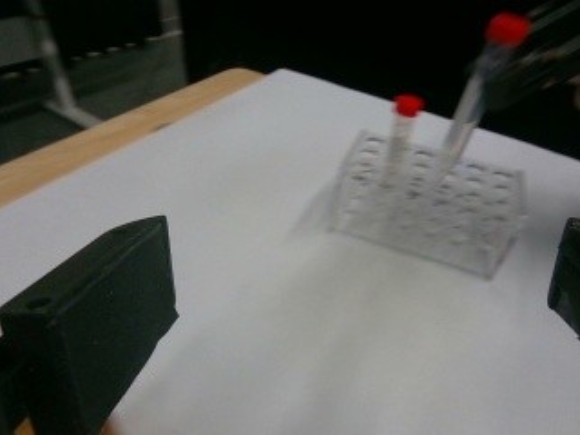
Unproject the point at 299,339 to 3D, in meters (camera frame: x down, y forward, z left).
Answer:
(0.089, 0.286, -0.008)

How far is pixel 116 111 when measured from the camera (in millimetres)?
1834

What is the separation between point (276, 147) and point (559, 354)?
35.8cm

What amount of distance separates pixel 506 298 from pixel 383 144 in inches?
6.95

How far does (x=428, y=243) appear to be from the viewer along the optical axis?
0.34 meters

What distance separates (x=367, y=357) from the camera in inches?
10.86

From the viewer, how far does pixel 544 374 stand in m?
0.27

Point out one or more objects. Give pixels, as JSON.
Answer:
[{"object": "clear rack", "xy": [448, 212]}]

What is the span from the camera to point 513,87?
0.23 metres

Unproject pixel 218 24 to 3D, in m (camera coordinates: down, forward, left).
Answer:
(-0.702, 1.455, 0.257)

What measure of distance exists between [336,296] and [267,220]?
0.11 meters

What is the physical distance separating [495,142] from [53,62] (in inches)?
66.25

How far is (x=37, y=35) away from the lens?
153.5 cm

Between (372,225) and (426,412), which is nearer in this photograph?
(426,412)

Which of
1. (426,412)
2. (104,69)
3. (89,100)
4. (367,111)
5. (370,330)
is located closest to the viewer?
(426,412)

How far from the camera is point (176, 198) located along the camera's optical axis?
1.327ft

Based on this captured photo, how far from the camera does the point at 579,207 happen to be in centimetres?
42.1

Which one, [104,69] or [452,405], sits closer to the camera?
[452,405]
